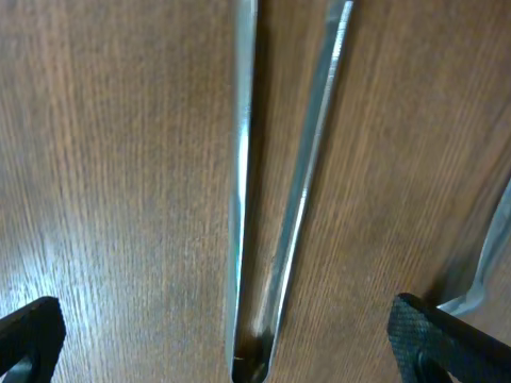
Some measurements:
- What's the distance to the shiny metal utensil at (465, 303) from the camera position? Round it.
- 0.19 m.
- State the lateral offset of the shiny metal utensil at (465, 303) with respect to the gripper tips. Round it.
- Right by 0.13 m.
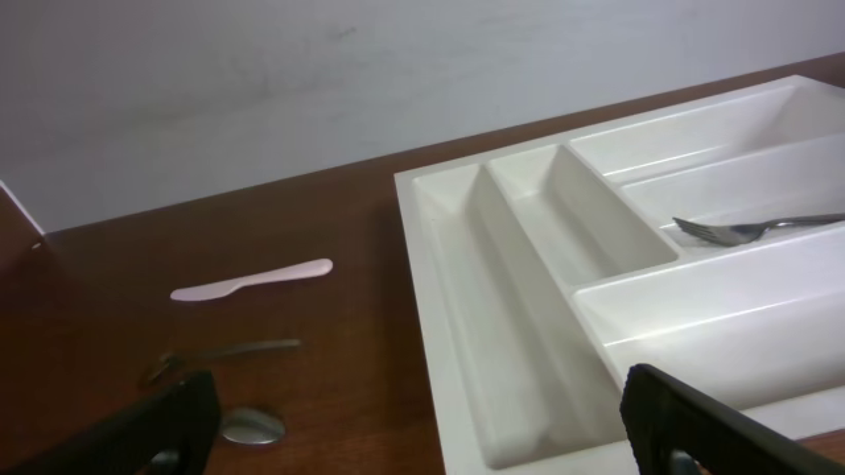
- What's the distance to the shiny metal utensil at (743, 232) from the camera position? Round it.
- 0.34 m.
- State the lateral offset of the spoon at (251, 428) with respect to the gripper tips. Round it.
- Left by 0.11 m.
